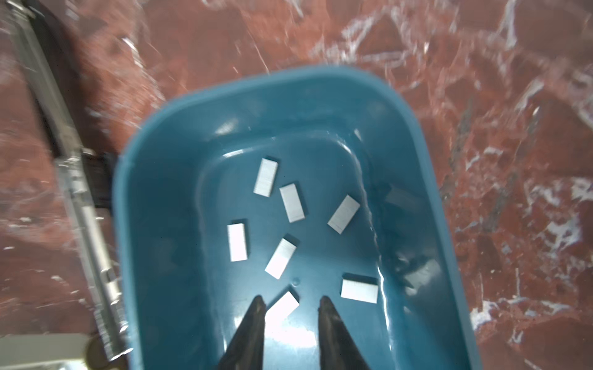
Where along the depth axis is the blue tray near 161,240, counting from the camera? (Unit: metres) No need to be exact.
roughly 0.13 m

what depth is pixel 103,184 at
(Unit: metres) No need to be exact.
roughly 0.16 m

I'd like to know the distance between the blue tray near 161,240 and pixel 223,274. (Unit: metres) No need to be exact.
roughly 0.06 m

How far off is pixel 349,316 from whoever took this picture? (Unit: metres) No need to be exact.
roughly 0.16 m

